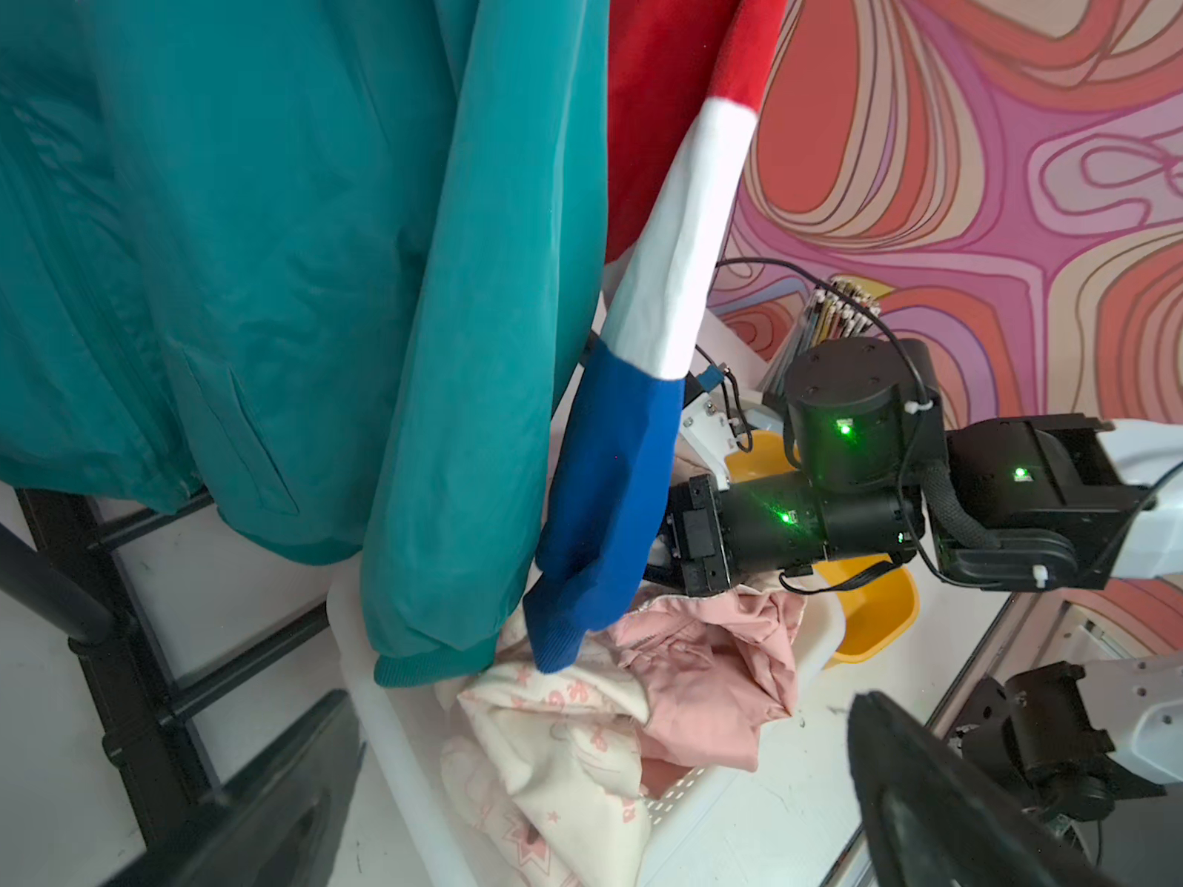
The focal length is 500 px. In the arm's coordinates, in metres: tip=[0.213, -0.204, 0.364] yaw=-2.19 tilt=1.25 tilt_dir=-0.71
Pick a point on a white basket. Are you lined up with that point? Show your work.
White basket: at (438, 831)
Going straight down, the gripper lands at: (482, 865)
Error right in the image: about -0.026 m
Error up in the image: about 0.014 m
Image right, in the arm's axes = (cos(yaw), sin(yaw)) = (cos(-2.19), sin(-2.19)) = (-0.580, -0.814)
Image up, in the arm's axes = (-sin(yaw), cos(yaw)) = (0.814, -0.580)
Move = error right * image right + error up * image up = -0.026 * (-0.580, -0.814) + 0.014 * (0.814, -0.580) = (0.026, 0.013) m
Goal = tip + move = (0.213, -0.204) + (0.026, 0.013) = (0.239, -0.191) m
Length of the move = sqrt(0.026^2 + 0.013^2) = 0.029 m
Lined up (within 0.02 m)? 0.029 >= 0.02, so no
